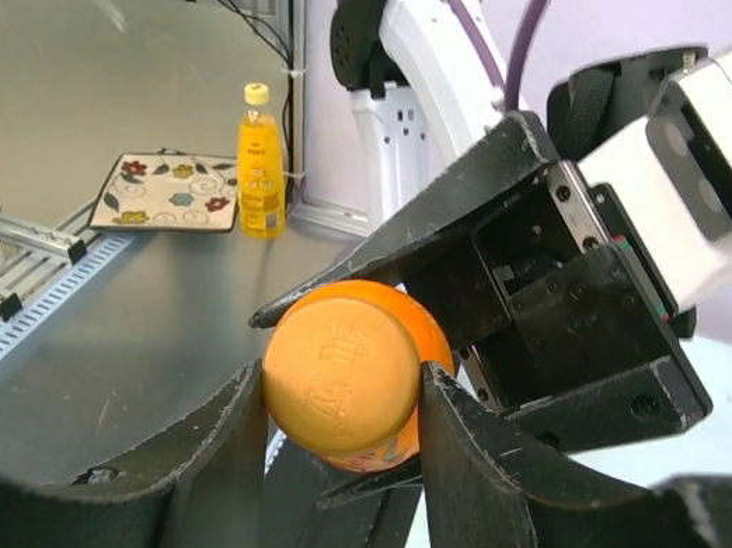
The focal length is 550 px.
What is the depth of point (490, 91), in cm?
34.5
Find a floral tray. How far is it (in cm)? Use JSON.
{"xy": [167, 194], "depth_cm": 88.4}
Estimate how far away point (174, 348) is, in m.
0.670
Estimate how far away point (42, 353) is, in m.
0.650
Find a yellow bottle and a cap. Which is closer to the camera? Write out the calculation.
Yellow bottle: at (258, 164), depth ≈ 74.4 cm
Cap: at (341, 366), depth ≈ 13.0 cm
Compare the depths: 13.0 < 74.4
Answer: cap
